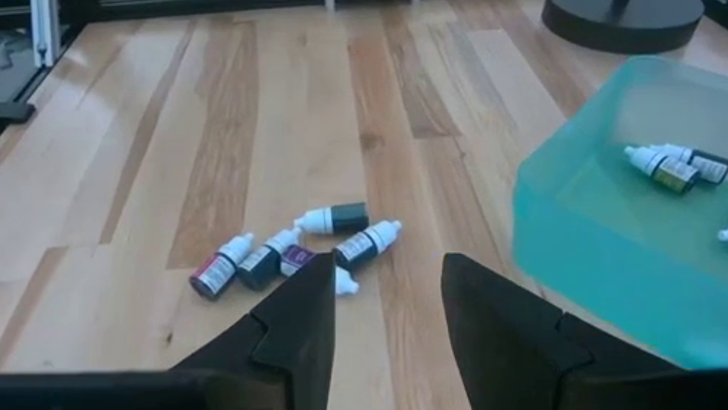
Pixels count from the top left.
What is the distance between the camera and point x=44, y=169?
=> 370 millimetres.
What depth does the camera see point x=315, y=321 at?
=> 76 millimetres.
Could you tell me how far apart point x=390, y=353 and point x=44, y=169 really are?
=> 314 millimetres.
